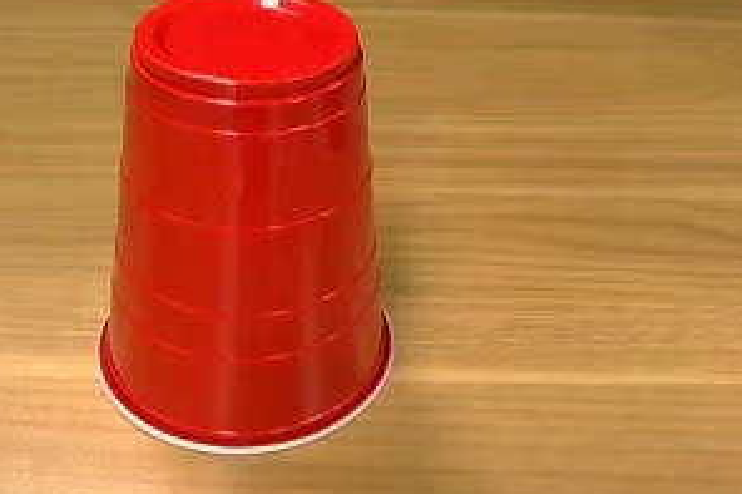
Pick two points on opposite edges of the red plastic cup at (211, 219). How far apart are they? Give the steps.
Actual span ≈ 7.1 cm
Opposite edges: (119, 219), (372, 219)
Span in pixels = 372 - 119 = 253 px
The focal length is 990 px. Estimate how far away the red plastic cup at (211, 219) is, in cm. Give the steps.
Distance = focal length · actual span / span in pixels = 990 · 7.1 / 253 = 27.8 cm
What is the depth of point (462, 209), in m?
0.398
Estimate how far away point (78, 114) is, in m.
0.444
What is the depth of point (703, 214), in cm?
40.6
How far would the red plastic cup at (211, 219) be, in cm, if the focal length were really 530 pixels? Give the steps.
Distance = focal length · actual span / span in pixels = 530 · 7.1 / 253 = 14.9 cm
